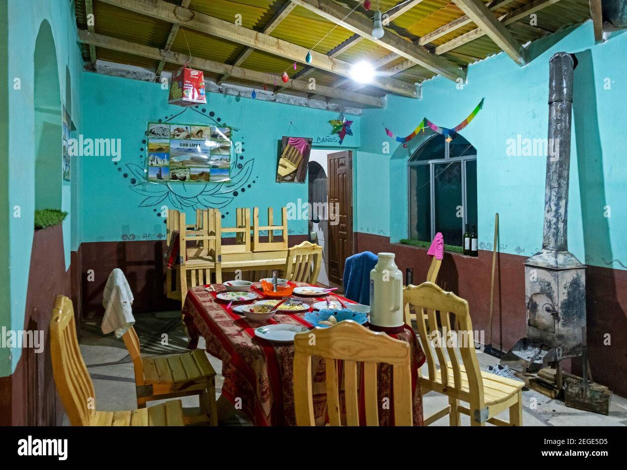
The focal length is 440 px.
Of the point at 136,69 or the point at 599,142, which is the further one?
the point at 136,69

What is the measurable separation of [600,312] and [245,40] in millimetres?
3843

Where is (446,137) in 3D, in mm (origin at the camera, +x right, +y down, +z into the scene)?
(1538, -1121, 5073)

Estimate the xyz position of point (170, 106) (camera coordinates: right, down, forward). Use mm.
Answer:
(-1814, -1629, 5583)

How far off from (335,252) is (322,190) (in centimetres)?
211

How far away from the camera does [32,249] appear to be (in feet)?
6.15

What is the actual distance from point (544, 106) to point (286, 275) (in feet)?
8.70

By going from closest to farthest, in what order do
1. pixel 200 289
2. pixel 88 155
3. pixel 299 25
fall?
pixel 200 289 < pixel 299 25 < pixel 88 155

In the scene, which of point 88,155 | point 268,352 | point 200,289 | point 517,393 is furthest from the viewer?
point 88,155

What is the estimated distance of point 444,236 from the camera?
5300 millimetres

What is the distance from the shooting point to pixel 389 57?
4634 mm

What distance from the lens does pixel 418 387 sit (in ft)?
6.90

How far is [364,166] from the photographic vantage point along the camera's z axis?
21.5 ft

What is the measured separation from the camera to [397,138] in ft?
18.7

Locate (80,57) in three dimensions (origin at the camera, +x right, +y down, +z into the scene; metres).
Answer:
(-2.58, -1.97, 4.87)

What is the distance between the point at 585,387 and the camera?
3.05 metres

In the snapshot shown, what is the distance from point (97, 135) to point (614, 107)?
5.24m

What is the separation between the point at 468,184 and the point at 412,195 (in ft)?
3.23

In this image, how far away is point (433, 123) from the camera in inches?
202

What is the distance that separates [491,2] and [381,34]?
92cm

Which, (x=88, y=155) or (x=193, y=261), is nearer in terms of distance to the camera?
(x=193, y=261)

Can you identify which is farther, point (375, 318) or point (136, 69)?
point (136, 69)

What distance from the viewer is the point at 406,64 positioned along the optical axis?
4760 mm
